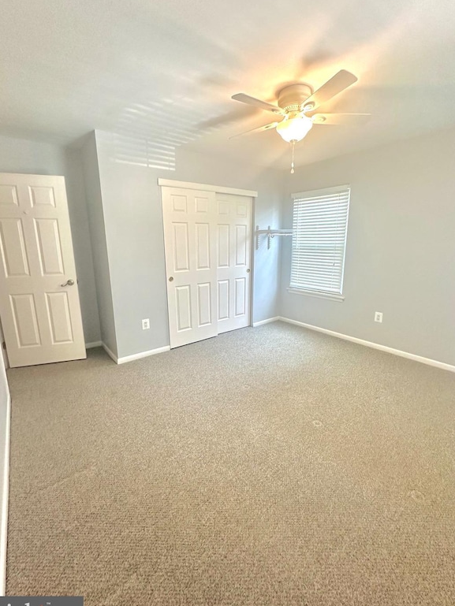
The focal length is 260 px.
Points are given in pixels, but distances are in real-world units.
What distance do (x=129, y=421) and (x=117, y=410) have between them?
0.68ft

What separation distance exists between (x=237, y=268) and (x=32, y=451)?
296 centimetres

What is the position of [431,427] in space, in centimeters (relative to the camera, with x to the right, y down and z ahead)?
(154, 94, 201)

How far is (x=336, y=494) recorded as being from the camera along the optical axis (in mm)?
1500

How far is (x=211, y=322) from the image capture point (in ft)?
12.2

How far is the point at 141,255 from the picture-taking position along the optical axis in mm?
2962

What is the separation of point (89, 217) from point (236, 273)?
2.05 meters

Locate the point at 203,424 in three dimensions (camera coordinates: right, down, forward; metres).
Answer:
(-0.18, 0.94, 2.05)

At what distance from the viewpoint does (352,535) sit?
1.30m

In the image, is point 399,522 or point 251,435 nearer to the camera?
point 399,522

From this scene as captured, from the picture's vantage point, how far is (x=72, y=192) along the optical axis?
306 centimetres

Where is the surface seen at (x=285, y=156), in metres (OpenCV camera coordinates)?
(0.75, -1.91, 3.36)

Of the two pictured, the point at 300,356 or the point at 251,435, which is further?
the point at 300,356

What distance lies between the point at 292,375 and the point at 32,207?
319cm

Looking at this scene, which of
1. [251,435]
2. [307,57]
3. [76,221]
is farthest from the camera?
[76,221]

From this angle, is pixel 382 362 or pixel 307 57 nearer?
pixel 307 57

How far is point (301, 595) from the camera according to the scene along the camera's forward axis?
108cm

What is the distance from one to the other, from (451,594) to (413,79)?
2.78 m

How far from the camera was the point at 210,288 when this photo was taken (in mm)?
3598

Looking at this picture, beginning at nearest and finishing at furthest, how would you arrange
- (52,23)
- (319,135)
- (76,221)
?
(52,23) < (319,135) < (76,221)

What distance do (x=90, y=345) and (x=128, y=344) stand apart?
0.81m

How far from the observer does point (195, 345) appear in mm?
3490

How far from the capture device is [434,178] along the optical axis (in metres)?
2.66
